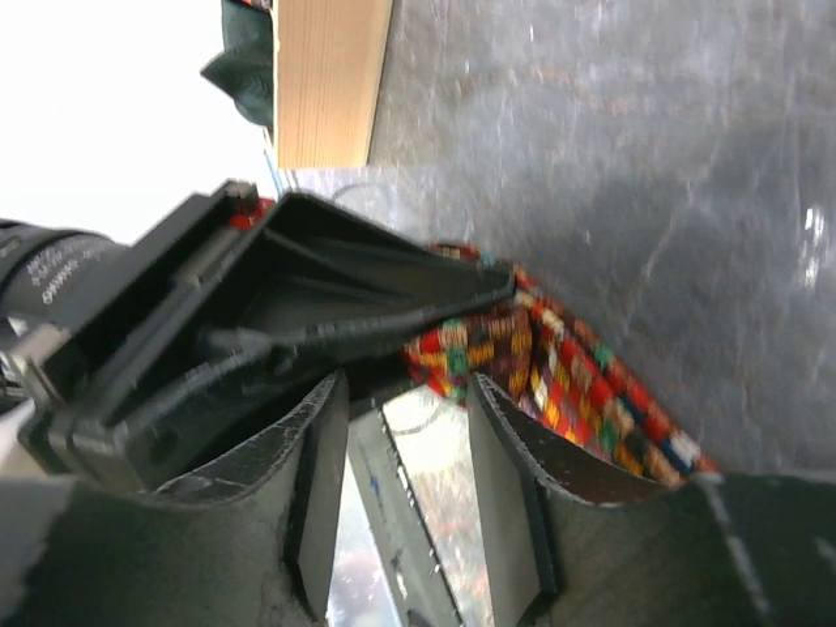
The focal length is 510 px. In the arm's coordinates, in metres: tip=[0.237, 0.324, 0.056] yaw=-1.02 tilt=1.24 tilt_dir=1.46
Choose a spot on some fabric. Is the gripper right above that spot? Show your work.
Fabric: at (564, 378)
Where the gripper would land: (408, 385)
Offset right in the image ≈ 0.025 m
Offset up in the image ≈ 0.007 m
Image right, in the arm's axes = (cos(yaw), sin(yaw)) = (cos(-1.02), sin(-1.02)) = (0.523, -0.852)
Image up, in the arm's axes = (-sin(yaw), cos(yaw)) = (0.852, 0.523)
Move = offset right * image right + offset up * image up = 0.025 * (0.523, -0.852) + 0.007 * (0.852, 0.523) = (0.019, -0.018) m
New position = tip + move = (0.237, 0.324) + (0.019, -0.018) = (0.256, 0.306) m
Distance to move = sqrt(0.019^2 + (-0.018)^2) = 0.026 m
Lined up (within 0.02 m)? 0.026 >= 0.02, so no
